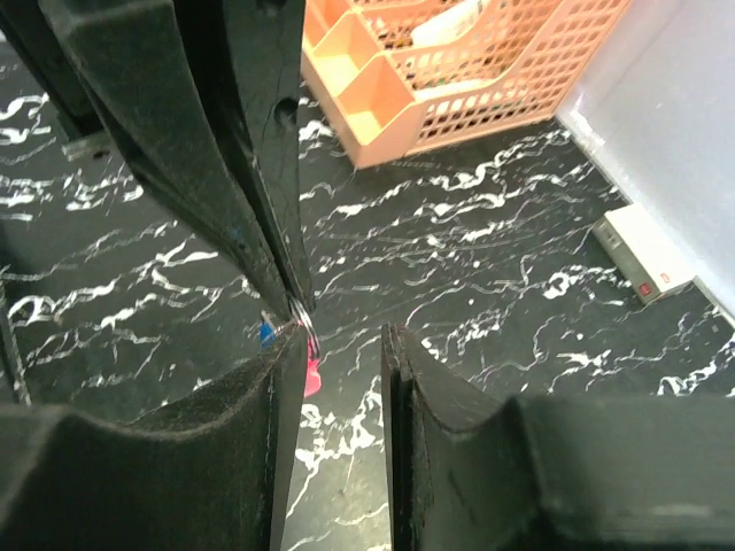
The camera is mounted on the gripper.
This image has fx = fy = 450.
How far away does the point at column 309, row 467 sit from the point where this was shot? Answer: ~38.6 cm
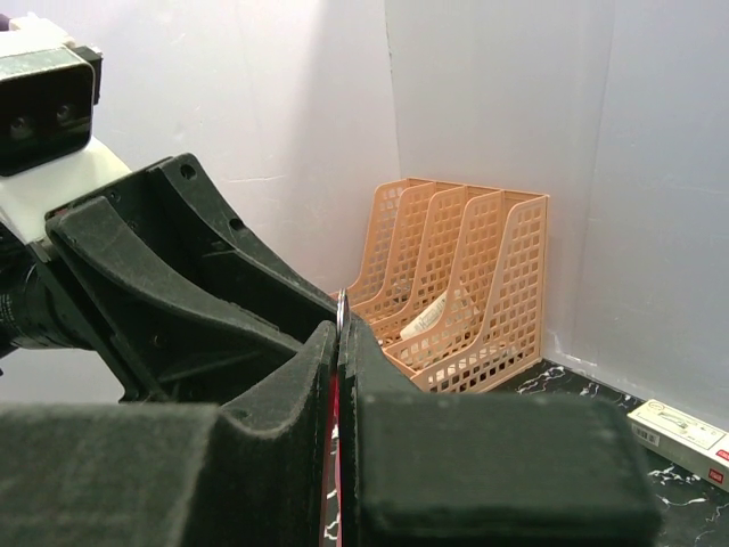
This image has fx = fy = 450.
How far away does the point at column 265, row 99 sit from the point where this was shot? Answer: ~75.3 cm
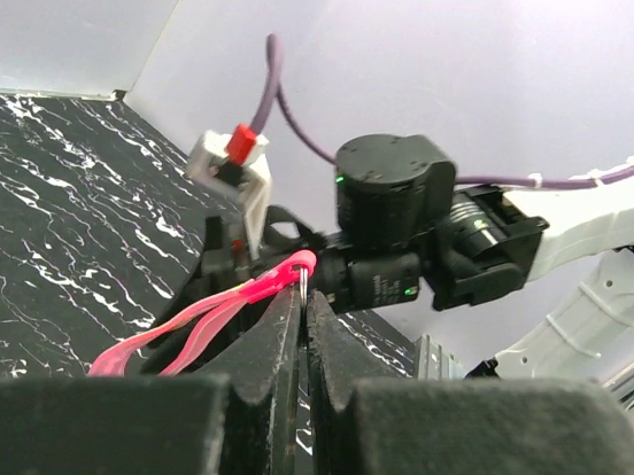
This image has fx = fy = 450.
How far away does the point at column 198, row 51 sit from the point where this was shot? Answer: ~83.3 cm
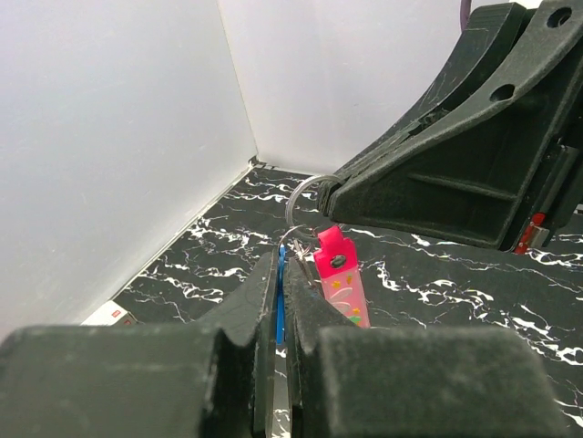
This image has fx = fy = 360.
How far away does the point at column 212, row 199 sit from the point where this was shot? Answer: ~83.7 cm
